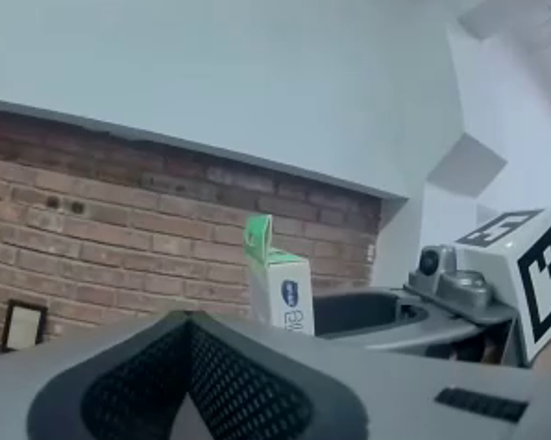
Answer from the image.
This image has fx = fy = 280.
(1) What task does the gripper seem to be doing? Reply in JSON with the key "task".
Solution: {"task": "handling a small white and green box"}
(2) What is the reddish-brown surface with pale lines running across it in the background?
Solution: a brick wall
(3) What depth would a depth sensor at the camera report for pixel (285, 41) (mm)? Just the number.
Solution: 791
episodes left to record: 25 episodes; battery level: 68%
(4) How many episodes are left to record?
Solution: There are 25 episodes left to record.
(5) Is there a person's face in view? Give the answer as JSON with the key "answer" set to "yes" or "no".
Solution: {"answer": "no"}
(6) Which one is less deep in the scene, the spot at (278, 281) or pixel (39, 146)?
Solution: spot at (278, 281)
